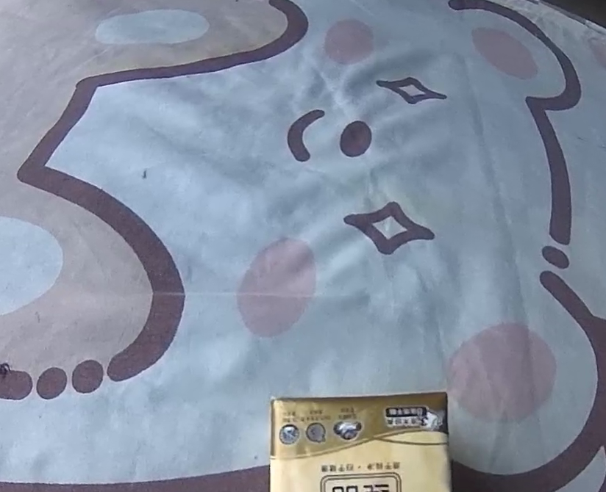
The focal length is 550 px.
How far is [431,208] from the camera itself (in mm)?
245

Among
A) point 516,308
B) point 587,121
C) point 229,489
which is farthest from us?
point 587,121

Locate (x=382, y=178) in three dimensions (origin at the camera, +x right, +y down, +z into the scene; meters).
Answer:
(0.036, -0.032, 0.250)

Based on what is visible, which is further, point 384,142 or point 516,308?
point 384,142

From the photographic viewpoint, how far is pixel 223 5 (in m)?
0.320

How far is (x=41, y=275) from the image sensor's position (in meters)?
0.205

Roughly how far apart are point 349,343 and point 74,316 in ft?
0.346

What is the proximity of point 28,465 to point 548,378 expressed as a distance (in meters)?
0.204

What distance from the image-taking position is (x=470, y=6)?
0.356 m

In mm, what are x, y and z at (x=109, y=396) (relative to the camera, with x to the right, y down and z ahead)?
(-69, 50, 180)

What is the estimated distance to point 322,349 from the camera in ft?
0.650

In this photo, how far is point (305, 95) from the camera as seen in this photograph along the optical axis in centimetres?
27.8

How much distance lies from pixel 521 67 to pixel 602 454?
249 millimetres

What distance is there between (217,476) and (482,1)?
0.360 meters

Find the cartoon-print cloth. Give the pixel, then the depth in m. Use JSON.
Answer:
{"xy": [214, 189], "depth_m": 0.236}

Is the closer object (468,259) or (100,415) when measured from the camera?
(100,415)

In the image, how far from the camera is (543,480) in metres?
0.179

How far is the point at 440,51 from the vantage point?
1.053 feet
